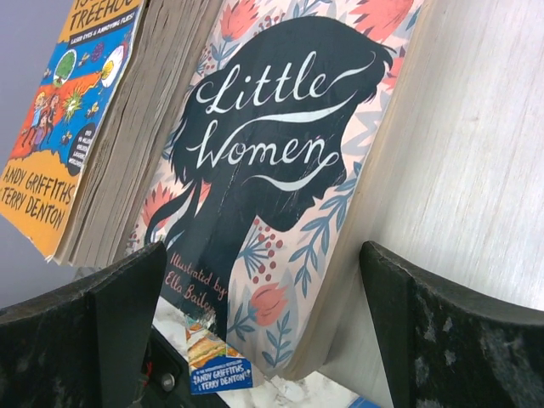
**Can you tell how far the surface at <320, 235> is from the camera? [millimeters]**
132 millimeters

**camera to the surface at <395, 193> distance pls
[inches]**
5.9 inches

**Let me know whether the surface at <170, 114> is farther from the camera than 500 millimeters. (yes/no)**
no

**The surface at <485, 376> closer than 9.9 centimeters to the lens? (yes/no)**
yes

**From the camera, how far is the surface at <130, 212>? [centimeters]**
19.1 centimeters

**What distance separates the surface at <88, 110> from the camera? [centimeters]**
18.3 centimeters

